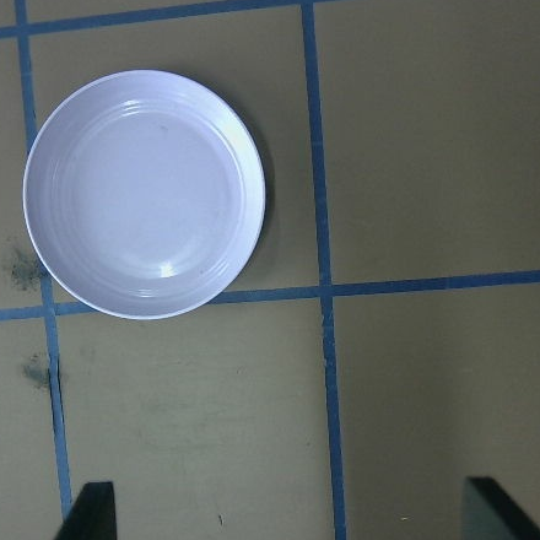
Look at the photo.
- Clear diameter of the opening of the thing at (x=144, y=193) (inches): 7.4
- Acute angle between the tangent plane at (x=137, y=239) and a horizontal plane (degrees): 1
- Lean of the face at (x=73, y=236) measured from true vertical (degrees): 67
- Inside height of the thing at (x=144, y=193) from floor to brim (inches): 0.9
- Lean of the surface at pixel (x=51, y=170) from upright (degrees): 53
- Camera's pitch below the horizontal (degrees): 86
